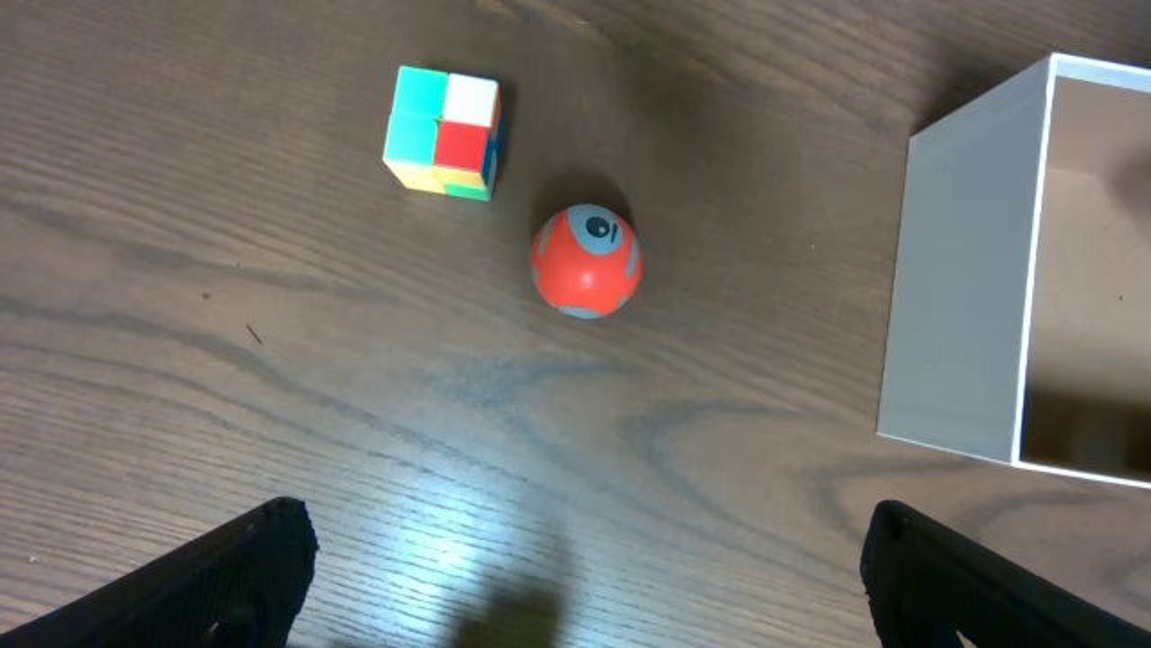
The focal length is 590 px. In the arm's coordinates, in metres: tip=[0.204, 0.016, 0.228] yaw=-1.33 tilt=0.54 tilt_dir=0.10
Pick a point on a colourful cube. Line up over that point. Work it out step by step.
Colourful cube: pixel (441, 146)
Spot straight below the gripper: (541, 415)
Error right in the image: about -0.052 m
Error up in the image: about 0.135 m
Image right, in the arm's axes = (cos(yaw), sin(yaw)) = (cos(-1.33), sin(-1.33)) = (0.238, -0.971)
Image up, in the arm's axes = (-sin(yaw), cos(yaw)) = (0.971, 0.238)
Move = error right * image right + error up * image up = -0.052 * (0.238, -0.971) + 0.135 * (0.971, 0.238) = (0.119, 0.083) m
Goal = tip + move = (0.204, 0.016) + (0.119, 0.083) = (0.323, 0.099) m
Distance to move = sqrt(0.119^2 + 0.083^2) = 0.145 m
Lined up already (within 0.02 m)? 0.145 >= 0.02, so no
